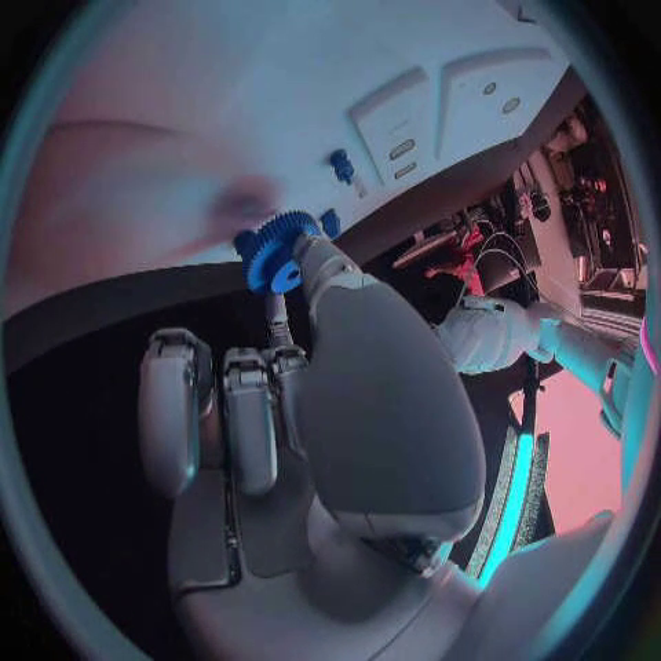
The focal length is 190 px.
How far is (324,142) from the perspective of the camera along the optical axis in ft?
0.32

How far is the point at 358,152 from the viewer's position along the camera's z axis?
4.62 inches

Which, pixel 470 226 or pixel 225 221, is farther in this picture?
pixel 470 226

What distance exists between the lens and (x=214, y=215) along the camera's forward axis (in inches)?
4.34

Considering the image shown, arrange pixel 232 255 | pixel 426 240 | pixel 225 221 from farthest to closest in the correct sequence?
pixel 426 240 → pixel 232 255 → pixel 225 221

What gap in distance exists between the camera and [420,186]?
0.702 ft

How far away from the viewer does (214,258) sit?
0.532 feet

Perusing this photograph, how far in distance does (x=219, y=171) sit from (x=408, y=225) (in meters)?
0.43

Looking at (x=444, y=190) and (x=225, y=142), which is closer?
(x=225, y=142)

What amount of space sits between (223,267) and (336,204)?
0.14 meters

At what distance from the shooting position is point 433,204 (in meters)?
0.31

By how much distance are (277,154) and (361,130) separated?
5.4 centimetres

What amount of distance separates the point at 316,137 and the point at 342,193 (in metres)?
0.08

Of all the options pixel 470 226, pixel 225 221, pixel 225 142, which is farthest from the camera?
pixel 470 226

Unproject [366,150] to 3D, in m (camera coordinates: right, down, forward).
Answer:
(0.032, -0.112, 0.117)

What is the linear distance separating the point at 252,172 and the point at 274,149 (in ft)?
0.06

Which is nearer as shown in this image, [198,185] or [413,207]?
[198,185]

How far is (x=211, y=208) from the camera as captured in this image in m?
0.10

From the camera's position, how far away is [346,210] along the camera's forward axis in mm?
207

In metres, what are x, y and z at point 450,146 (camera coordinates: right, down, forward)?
(0.127, -0.150, 0.127)

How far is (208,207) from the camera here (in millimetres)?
100

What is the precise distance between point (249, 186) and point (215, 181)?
2.6 cm

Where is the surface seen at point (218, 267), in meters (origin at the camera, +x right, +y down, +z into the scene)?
(-0.124, -0.058, 0.189)
